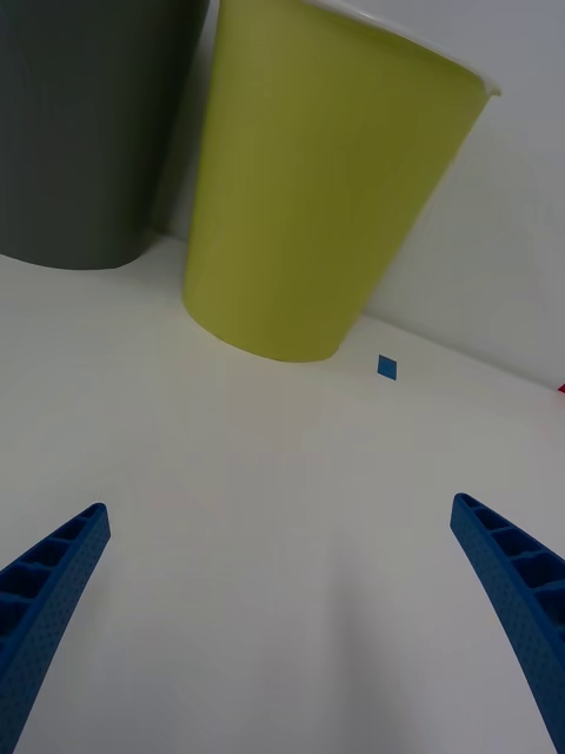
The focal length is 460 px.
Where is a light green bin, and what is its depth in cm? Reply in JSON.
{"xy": [319, 190], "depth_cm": 29.9}
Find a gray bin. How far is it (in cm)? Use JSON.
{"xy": [82, 131], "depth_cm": 32.3}
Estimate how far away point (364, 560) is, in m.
0.250
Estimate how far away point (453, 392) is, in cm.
44.4
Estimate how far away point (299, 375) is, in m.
0.377
